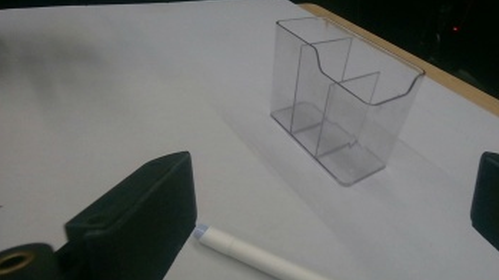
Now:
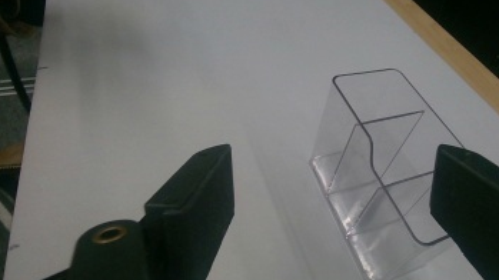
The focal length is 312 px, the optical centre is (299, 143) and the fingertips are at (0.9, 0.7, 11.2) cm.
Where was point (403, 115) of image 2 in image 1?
[339, 39]
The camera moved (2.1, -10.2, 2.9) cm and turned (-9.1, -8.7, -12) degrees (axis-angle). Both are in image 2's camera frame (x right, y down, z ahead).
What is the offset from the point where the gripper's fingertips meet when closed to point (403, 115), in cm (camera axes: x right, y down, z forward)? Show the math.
Same point in image 1: (339, 39)
Lens distortion: small
Corrected for the turn = (339, 39) rotated by (9.1, 8.7, 12) degrees = (422, -7)
Shift in y = -7 - 115 = -122 px
Pixels from centre = -7 - 143 = -150 px
Depth = (focal length * move down - pixels from centre * move ahead) / shift = (312 * (-10.2) - (-150) * 2.9) / (-122) = (-3182.4 - (-435)) / (-122) = -2747.4 / (-122) = 22.5 cm
Right of the camera = (x - centre x) * depth / focal length = (403 - 299) * 22.5 / 312 = 7.5 cm
Down from the camera = (y - centre y) * depth / focal length = (115 - 143) * 22.5 / 312 = -2.0 cm
Offset = (right, down, depth) - fingertips = (7.5, -2.0, 22.5) - (0.9, 0.7, 11.2) = (6.6, -2.7, 11.3) cm
Between the fingers? no
